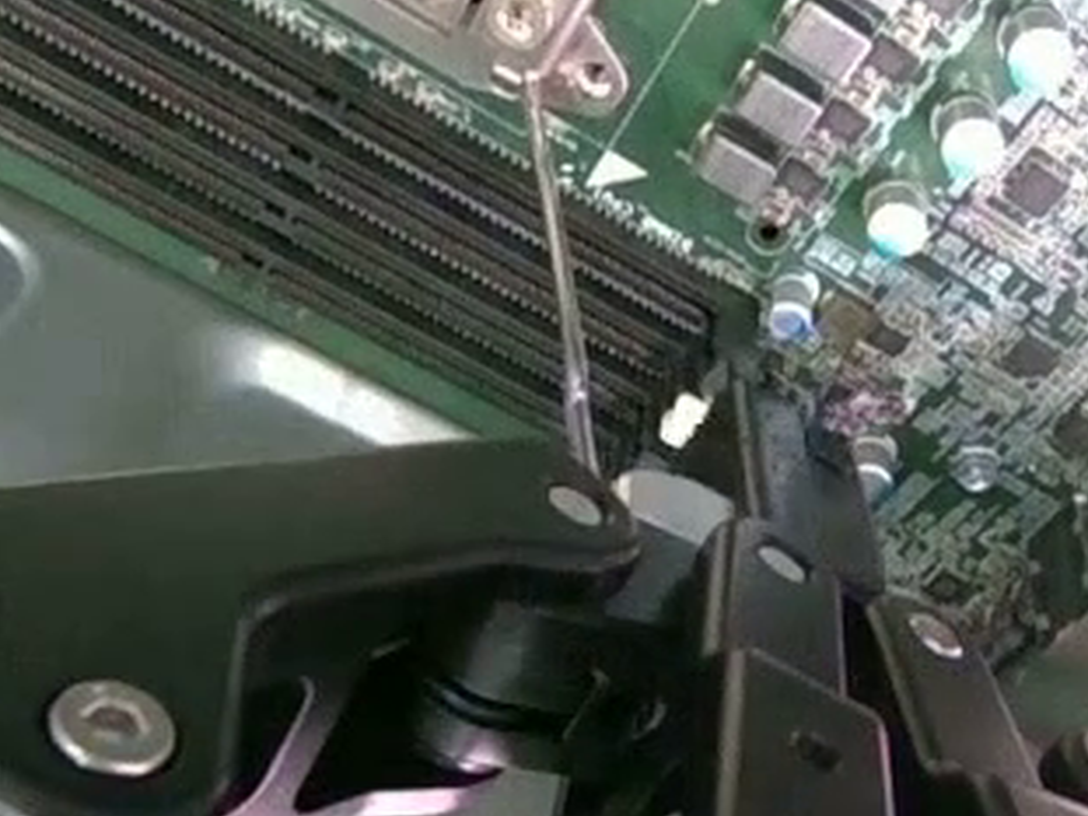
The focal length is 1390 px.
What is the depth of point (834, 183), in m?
0.191
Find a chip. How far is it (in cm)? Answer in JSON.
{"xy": [820, 40], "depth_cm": 17.1}
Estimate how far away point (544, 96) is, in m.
0.187
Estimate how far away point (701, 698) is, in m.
0.096
